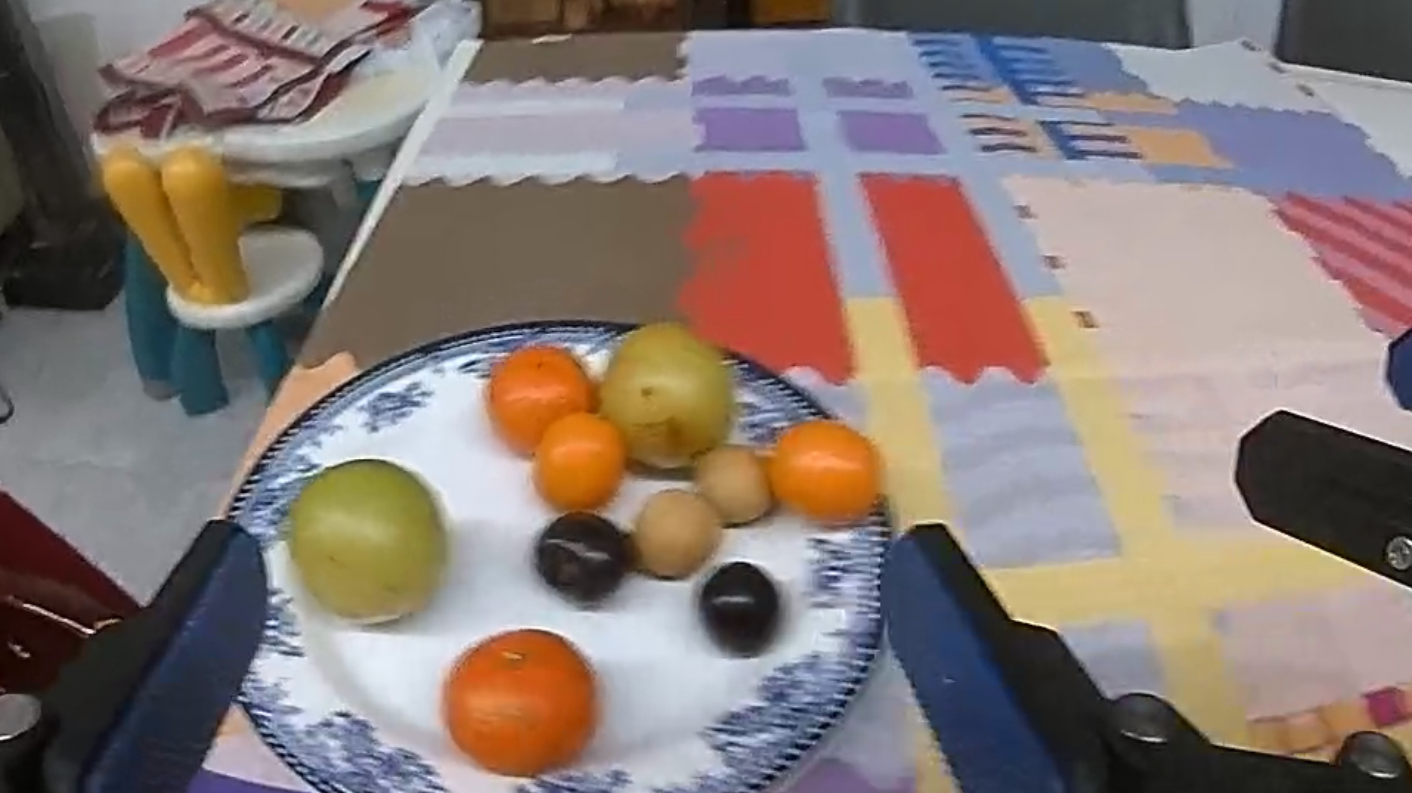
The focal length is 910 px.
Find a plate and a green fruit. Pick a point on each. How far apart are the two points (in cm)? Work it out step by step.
Plate: pixel (350, 781), depth ≈ 20.6 cm
Green fruit: pixel (368, 541), depth ≈ 24.2 cm
Difference across the image ≈ 5.7 cm
Depth difference = 24.2 − 20.6 = 3.6 cm
Straight-line distance = √(difference across the image² + depth difference²) = √(5.7² + 3.6²) = 6.7 cm
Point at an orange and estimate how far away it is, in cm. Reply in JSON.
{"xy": [520, 700], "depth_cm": 20.6}
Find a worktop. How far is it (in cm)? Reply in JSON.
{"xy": [1104, 471], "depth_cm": 29.1}
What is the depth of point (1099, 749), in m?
0.066
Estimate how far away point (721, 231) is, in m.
0.449
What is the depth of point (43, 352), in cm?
163.3
